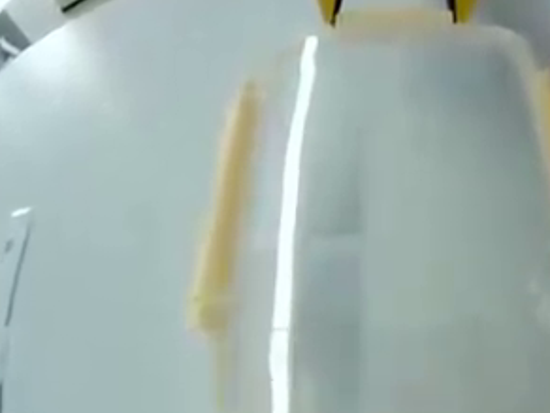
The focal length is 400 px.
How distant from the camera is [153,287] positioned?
10.13 inches

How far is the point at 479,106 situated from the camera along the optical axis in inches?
8.67

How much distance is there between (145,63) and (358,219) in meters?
0.335

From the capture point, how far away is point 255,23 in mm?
382

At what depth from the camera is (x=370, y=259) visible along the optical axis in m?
0.196

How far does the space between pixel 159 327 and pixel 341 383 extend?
12.8cm

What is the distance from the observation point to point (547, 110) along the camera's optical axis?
144 mm

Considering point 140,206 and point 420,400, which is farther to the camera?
point 140,206

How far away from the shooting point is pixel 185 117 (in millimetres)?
333

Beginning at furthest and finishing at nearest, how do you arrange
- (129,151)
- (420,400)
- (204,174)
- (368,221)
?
(129,151) → (204,174) → (368,221) → (420,400)

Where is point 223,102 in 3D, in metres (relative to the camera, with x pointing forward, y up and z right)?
(0.326, 0.086, -0.047)

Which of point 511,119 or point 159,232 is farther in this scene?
point 159,232

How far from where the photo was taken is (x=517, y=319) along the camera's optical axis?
154mm

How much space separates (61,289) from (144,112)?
0.563ft

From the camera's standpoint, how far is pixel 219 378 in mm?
203

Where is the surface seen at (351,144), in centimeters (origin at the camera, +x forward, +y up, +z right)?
(23.4, 3.8, 4.4)

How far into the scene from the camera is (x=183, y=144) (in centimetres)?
31.6

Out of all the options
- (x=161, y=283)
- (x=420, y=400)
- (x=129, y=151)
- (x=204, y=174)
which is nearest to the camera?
(x=420, y=400)

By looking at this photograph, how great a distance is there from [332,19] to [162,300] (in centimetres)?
19.5

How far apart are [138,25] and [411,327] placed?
521mm

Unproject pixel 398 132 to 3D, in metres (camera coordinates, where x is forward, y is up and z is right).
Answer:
(0.227, 0.045, 0.071)

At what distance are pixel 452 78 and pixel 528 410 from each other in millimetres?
207

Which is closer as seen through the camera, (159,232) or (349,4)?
(159,232)
